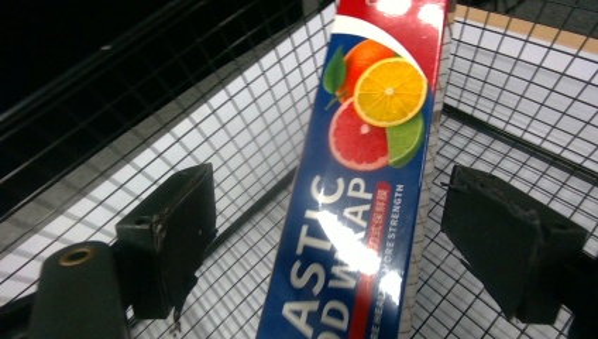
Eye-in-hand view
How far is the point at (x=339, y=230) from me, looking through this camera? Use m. 0.115 metres
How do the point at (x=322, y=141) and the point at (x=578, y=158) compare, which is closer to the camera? The point at (x=322, y=141)
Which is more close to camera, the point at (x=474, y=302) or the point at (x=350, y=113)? The point at (x=350, y=113)
